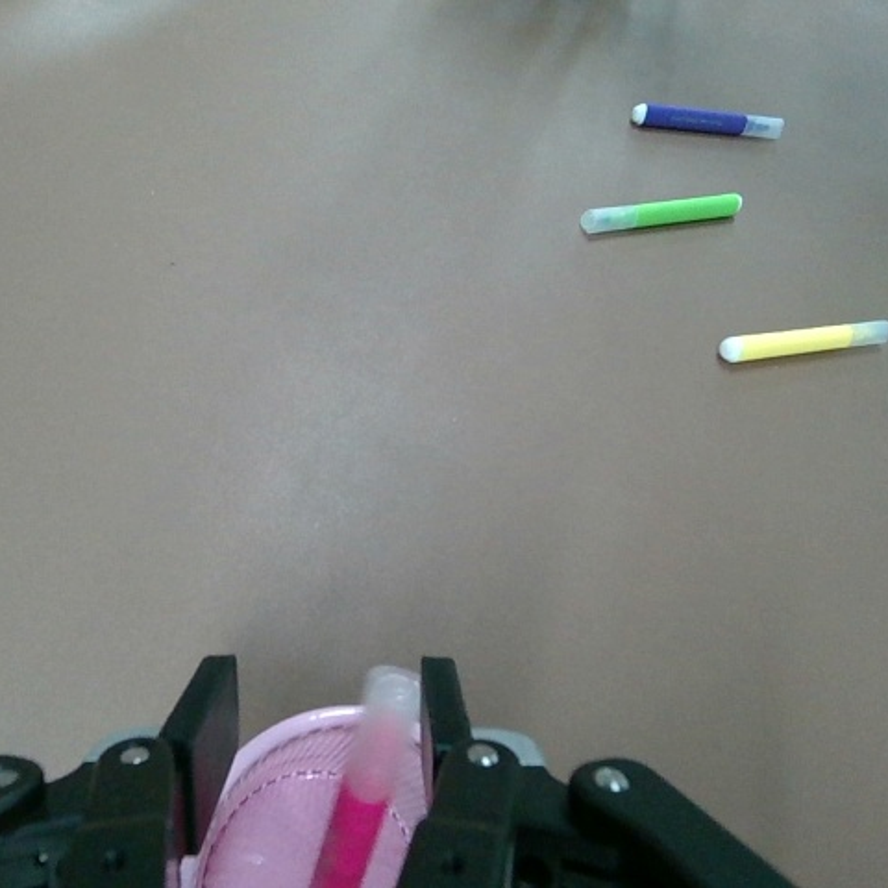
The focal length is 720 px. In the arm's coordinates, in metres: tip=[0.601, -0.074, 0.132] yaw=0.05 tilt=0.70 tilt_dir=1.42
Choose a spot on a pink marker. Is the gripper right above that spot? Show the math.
Pink marker: pixel (389, 722)
Spot straight below the gripper: (309, 765)
Gap right in the image ≈ 0.020 m
Gap up in the image ≈ 0.007 m
Image right, in the arm's axes = (cos(yaw), sin(yaw)) = (cos(0.05), sin(0.05)) = (0.999, 0.050)
Image up, in the arm's axes = (-sin(yaw), cos(yaw)) = (-0.050, 0.999)
Move = gap right × image right + gap up × image up = 0.020 × (0.999, 0.050) + 0.007 × (-0.050, 0.999) = (0.020, 0.008) m
Goal = tip + move = (0.601, -0.074) + (0.020, 0.008) = (0.621, -0.066) m
Distance to move = √(0.020² + 0.008²) = 0.022 m
Lined up (within 0.02 m)? 0.022 ≥ 0.02, so no
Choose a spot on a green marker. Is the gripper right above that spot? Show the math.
Green marker: pixel (602, 221)
Spot straight below the gripper: (309, 765)
Gap right in the image ≈ 0.188 m
Gap up in the image ≈ 0.352 m
Image right, in the arm's axes = (cos(yaw), sin(yaw)) = (cos(0.05), sin(0.05)) = (0.999, 0.050)
Image up, in the arm's axes = (-sin(yaw), cos(yaw)) = (-0.050, 0.999)
Move = gap right × image right + gap up × image up = 0.188 × (0.999, 0.050) + 0.352 × (-0.050, 0.999) = (0.170, 0.361) m
Goal = tip + move = (0.601, -0.074) + (0.170, 0.361) = (0.771, 0.287) m
Distance to move = √(0.170² + 0.361²) = 0.399 m
Lined up (within 0.02 m)? 0.399 ≥ 0.02, so no
